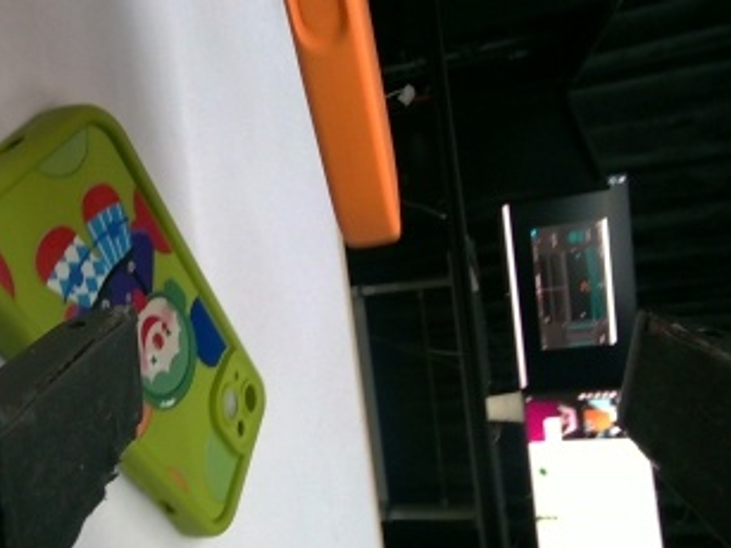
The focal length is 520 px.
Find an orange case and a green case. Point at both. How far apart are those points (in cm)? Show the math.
Orange case: at (348, 117), depth: about 8.8 cm
Green case: at (75, 239), depth: about 14.4 cm
Offset across the image: about 7.6 cm
Depth offset = 14.4 - 8.8 = 5.6 cm
Straight-line distance = sqrt(offset across the image^2 + depth offset^2) = sqrt(7.6^2 + 5.6^2) = 9.4 cm
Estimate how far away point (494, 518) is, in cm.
108.3
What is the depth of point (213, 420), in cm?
20.3
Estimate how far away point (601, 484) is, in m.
1.453
